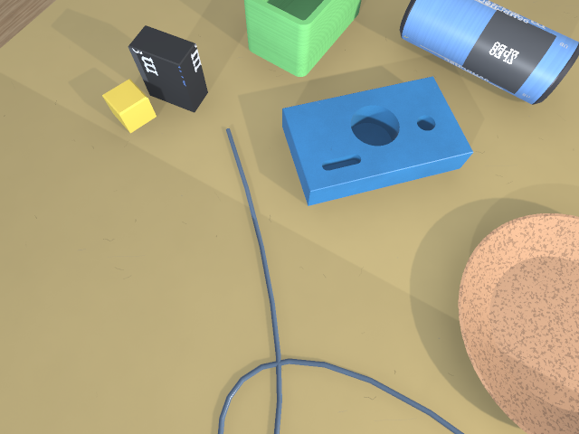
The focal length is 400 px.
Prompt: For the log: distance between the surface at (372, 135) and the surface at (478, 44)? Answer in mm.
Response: 109 mm

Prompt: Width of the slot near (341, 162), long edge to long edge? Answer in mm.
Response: 8 mm

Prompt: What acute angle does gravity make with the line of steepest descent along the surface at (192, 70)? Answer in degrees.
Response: 0°

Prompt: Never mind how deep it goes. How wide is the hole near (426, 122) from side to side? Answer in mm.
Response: 14 mm

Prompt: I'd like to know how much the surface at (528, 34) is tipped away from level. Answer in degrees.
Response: 14°

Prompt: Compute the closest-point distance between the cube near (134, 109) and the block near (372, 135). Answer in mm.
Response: 105 mm

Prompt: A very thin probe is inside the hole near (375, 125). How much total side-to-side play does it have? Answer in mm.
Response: 37 mm

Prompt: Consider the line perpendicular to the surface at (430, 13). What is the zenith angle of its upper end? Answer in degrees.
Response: 50°

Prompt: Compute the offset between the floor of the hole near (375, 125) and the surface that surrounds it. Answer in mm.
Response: 23 mm

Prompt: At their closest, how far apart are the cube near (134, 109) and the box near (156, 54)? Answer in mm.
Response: 8 mm

